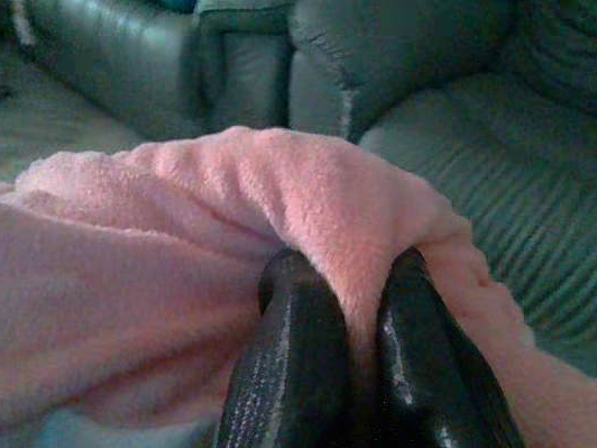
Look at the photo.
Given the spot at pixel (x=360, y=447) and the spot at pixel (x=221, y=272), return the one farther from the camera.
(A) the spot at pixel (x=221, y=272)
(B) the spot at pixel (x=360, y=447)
A
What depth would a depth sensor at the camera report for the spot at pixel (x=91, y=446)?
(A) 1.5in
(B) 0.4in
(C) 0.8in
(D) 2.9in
D
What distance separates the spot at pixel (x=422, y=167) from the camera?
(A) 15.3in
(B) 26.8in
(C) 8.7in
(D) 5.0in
B
